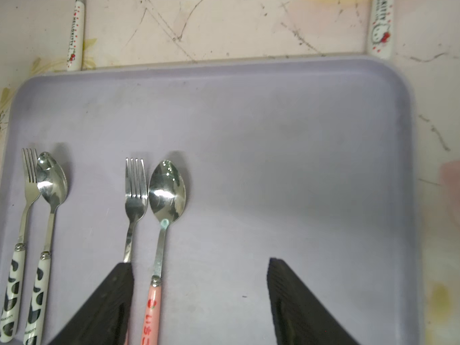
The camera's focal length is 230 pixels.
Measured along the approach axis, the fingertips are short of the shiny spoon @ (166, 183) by 10cm.
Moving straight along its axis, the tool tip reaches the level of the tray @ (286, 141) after 11cm.
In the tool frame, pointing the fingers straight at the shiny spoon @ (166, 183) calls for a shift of 3cm left and 3cm down.
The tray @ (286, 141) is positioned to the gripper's right.
